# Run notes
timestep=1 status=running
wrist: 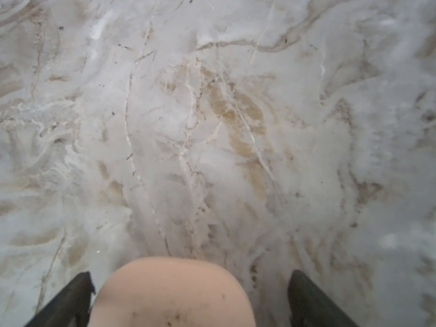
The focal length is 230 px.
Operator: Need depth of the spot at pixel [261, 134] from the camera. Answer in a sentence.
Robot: I'd say 121mm.
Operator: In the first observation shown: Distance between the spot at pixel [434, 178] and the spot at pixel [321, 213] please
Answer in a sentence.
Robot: It's about 51mm.
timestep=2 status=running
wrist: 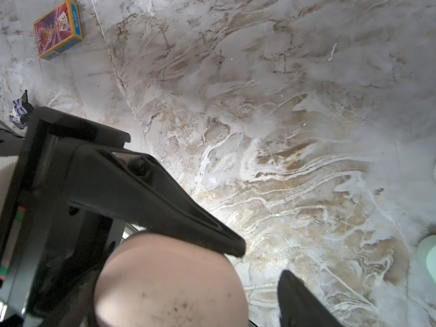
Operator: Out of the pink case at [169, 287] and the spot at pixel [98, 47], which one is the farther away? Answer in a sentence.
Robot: The spot at pixel [98, 47] is deeper.
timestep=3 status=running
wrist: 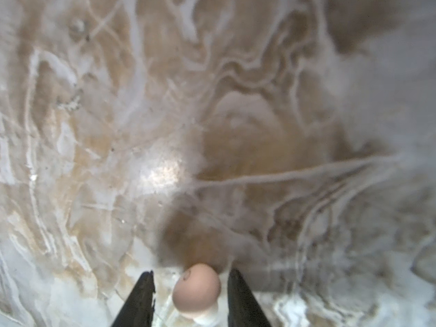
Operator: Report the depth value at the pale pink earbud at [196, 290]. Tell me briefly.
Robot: Close to 89mm.
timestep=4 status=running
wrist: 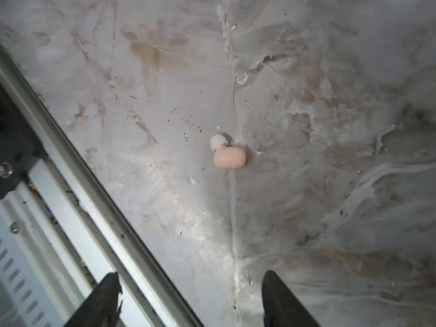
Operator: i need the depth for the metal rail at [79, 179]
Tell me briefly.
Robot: Roughly 189mm.
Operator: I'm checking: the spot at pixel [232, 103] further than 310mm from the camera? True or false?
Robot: False
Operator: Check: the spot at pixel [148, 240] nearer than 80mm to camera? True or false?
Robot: False
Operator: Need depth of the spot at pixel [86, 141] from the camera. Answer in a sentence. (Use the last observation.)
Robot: I'd say 187mm.
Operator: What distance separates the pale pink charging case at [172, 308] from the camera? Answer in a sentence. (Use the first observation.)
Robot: I'd say 81mm.
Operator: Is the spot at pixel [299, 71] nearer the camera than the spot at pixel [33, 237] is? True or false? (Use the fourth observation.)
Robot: True
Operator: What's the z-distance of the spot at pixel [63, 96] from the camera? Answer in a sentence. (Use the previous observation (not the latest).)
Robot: It's 70mm away.
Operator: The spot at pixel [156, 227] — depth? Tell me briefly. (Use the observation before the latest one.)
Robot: Around 91mm.
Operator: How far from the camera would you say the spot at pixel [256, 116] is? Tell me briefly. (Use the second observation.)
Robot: 289mm from the camera.
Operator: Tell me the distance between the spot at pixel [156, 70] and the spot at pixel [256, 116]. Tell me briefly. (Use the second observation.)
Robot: About 158mm apart.
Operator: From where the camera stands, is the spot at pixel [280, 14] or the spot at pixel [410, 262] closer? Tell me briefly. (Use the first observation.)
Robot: The spot at pixel [410, 262], by the look of it.
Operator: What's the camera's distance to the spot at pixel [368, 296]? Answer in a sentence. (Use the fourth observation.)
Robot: The spot at pixel [368, 296] sits about 158mm away.
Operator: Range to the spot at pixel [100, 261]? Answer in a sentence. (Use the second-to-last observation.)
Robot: It's roughly 108mm from the lens.
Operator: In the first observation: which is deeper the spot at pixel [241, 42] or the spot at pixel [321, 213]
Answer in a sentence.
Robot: The spot at pixel [241, 42] lies farther out.
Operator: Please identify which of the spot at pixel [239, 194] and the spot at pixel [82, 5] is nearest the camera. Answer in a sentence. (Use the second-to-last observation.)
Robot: It looks like the spot at pixel [82, 5] is nearer.
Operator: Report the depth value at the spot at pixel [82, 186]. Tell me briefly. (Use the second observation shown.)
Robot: Looks like 87mm.
